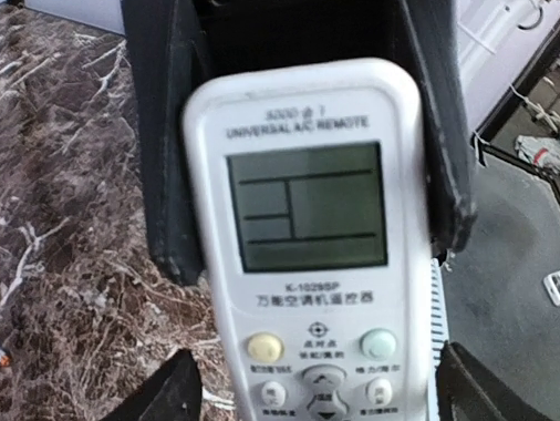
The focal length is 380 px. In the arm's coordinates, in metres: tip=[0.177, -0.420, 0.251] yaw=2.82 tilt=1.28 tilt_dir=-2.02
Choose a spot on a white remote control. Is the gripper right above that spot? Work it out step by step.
White remote control: at (306, 154)
Going straight down, the gripper lands at: (319, 367)
Error right in the picture ≈ -0.023 m
Error up in the picture ≈ 0.022 m
Picture right, in the arm's axes = (cos(yaw), sin(yaw)) = (cos(2.82), sin(2.82)) = (-0.949, 0.316)
Picture up, in the arm's axes = (-sin(yaw), cos(yaw)) = (-0.316, -0.949)
Move = error right × picture right + error up × picture up = -0.023 × (-0.949, 0.316) + 0.022 × (-0.316, -0.949) = (0.015, -0.028) m
New position = tip + move = (0.177, -0.420) + (0.015, -0.028) = (0.192, -0.448) m
Length of the move = √(0.015² + (-0.028)²) = 0.032 m
Lined up (within 0.02 m)? 0.032 ≥ 0.02, so no
